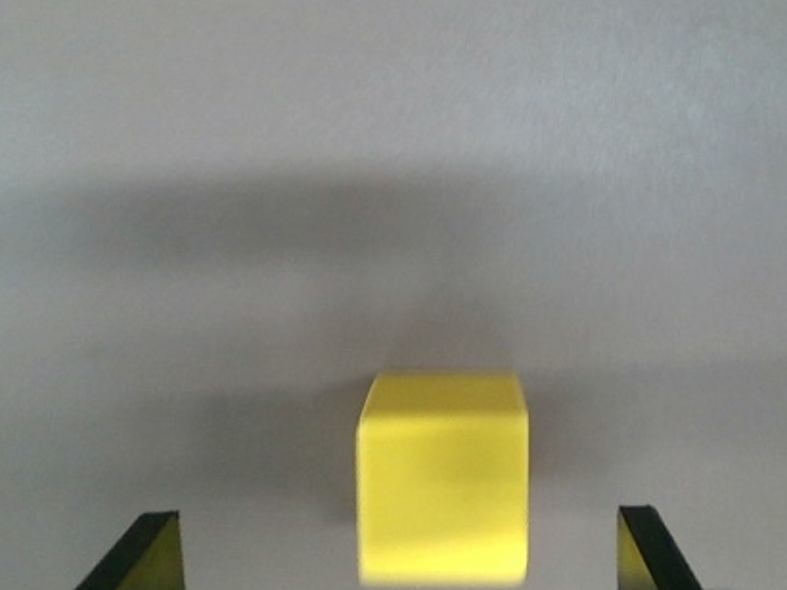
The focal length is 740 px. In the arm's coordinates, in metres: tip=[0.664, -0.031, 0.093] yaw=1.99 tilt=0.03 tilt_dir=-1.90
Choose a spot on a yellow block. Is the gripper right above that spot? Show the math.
Yellow block: at (441, 445)
Spot straight below the gripper: (411, 456)
Offset right in the image ~ 0.008 m
Offset up in the image ~ 0.003 m
Image right, in the arm's axes = (cos(yaw), sin(yaw)) = (cos(1.99), sin(1.99)) = (-0.407, 0.913)
Image up, in the arm's axes = (-sin(yaw), cos(yaw)) = (-0.913, -0.407)
Move = offset right * image right + offset up * image up = 0.008 * (-0.407, 0.913) + 0.003 * (-0.913, -0.407) = (-0.006, 0.006) m
New position = tip + move = (0.664, -0.031) + (-0.006, 0.006) = (0.658, -0.025) m
Length of the move = sqrt((-0.006)**2 + 0.006**2) = 0.008 m
Lined up (within 0.02 m)? 0.008 < 0.02, so yes
